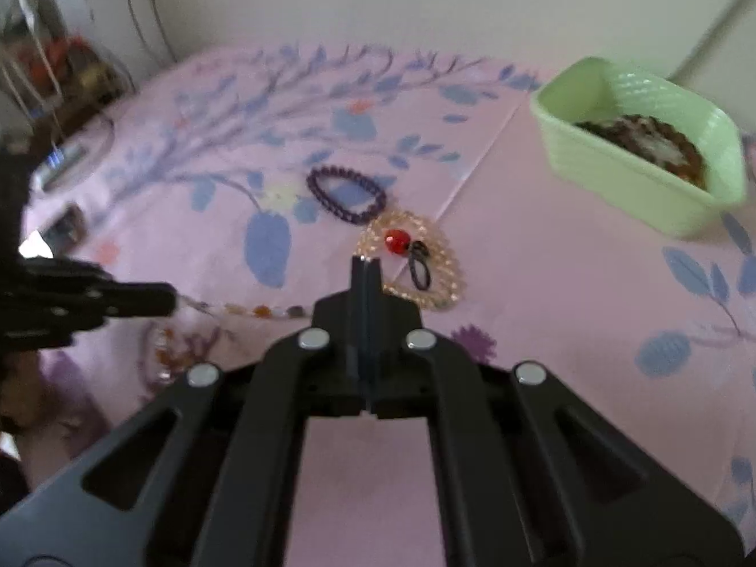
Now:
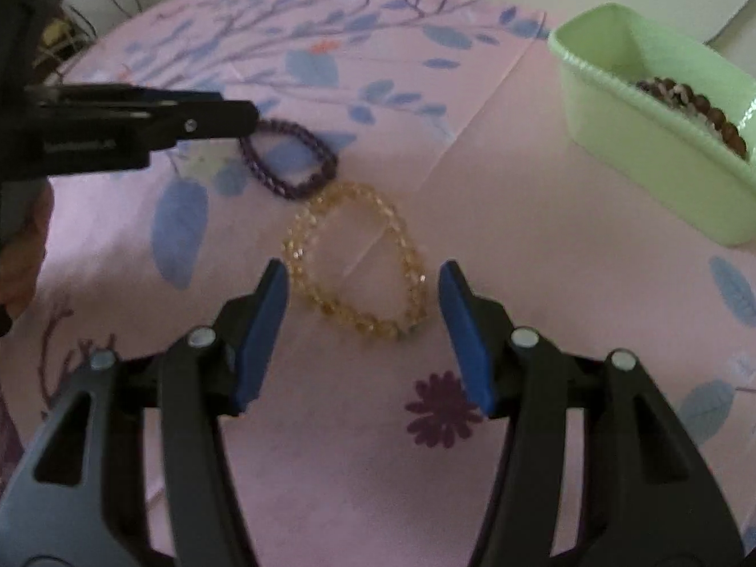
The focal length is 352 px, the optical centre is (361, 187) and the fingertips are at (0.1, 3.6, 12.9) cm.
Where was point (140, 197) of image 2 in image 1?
[229, 226]
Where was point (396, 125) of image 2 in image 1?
[424, 169]
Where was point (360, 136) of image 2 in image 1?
[399, 177]
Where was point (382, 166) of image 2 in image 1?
[416, 198]
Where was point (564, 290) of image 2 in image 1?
[551, 279]
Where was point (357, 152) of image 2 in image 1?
[398, 189]
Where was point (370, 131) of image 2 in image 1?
[405, 173]
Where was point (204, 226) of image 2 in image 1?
[288, 245]
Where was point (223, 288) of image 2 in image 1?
[312, 289]
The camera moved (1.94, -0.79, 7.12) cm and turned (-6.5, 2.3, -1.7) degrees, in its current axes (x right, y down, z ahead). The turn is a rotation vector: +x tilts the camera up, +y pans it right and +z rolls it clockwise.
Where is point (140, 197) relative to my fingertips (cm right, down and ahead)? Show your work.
Same point in image 1: (229, 226)
Lens distortion: too large to triangulate
Estimated depth: about 18.1 cm
Right of the camera: about -13.2 cm
Down from the camera: about 0.6 cm
From the fingertips = (right, down, depth) - fingertips = (-13.2, 0.6, 18.1) - (0.1, 3.6, 12.9) = (-13.3, -3.0, 5.2) cm
Between the fingers? no
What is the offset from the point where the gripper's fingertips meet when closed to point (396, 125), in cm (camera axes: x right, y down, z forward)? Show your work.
Same point in image 1: (424, 169)
Lens distortion: too large to triangulate
Estimated depth: about 19.2 cm
Right of the camera = (x - centre x) * depth / focal length = (396 - 361) * 19.2 / 352 = 1.9 cm
Down from the camera = (y - centre y) * depth / focal length = (125 - 187) * 19.2 / 352 = -3.4 cm
From the fingertips = (right, down, depth) - fingertips = (1.9, -3.4, 19.2) - (0.1, 3.6, 12.9) = (1.8, -7.0, 6.3) cm
Between the fingers? no
